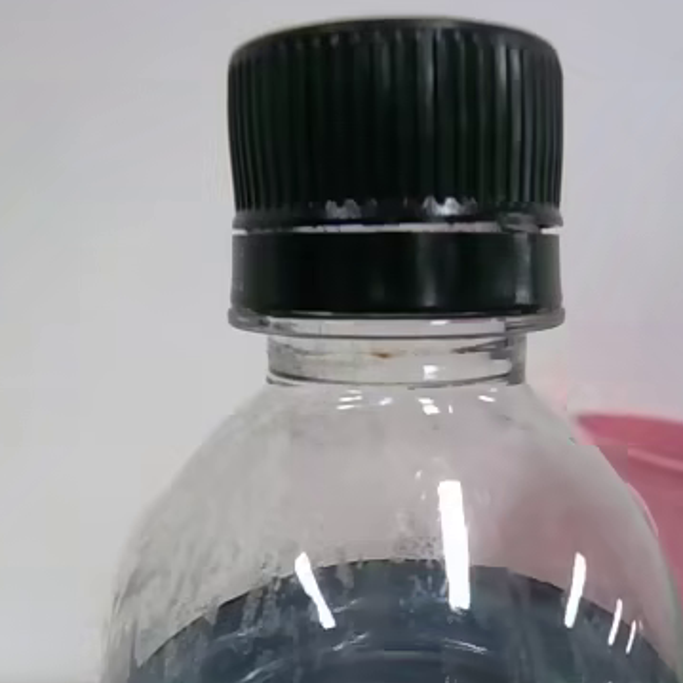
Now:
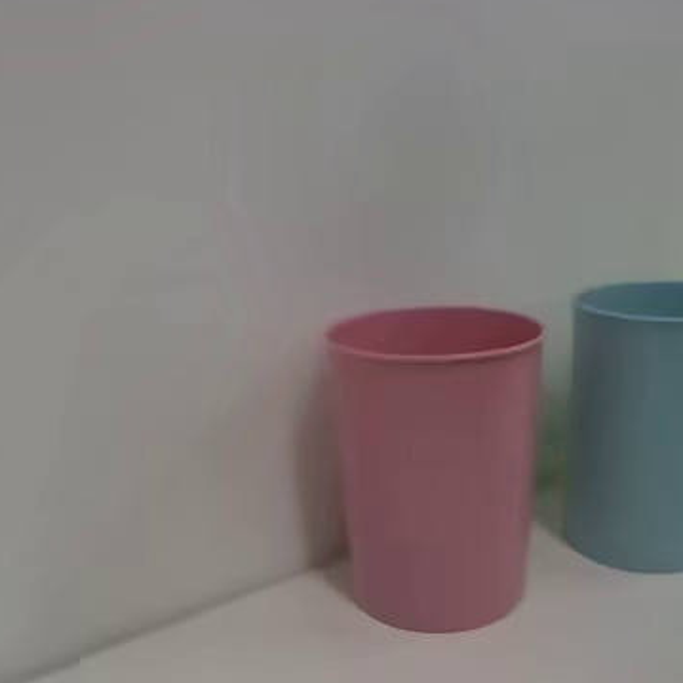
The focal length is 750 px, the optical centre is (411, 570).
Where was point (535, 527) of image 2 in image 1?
out of view
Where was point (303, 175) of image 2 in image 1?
[599, 253]
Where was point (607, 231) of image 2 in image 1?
out of view
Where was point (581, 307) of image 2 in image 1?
out of view
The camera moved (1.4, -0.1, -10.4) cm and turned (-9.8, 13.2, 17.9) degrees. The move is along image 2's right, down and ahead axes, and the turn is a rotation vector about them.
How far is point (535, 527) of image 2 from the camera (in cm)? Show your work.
In image 1: out of view, so can't triangulate
Depth ≈ 73.6 cm
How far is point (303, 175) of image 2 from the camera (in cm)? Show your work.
In image 1: (599, 253)
Lens distortion: small
With the camera's turn undone = (599, 253) rotated by (9.8, -13.2, -17.9) degrees = (299, 77)
Disparity in y = 77 − 175 = -98 px
Pixels from centre = 77 − 570 = -493 px
Depth = (focal length × move down − pixels from centre × move ahead) / disparity = (750 × (-0.1) − (-493) × (-10.4)) / (-98) = (-75 − 5127.2) / (-98) = -5202.2 / (-98) = 53.1 cm
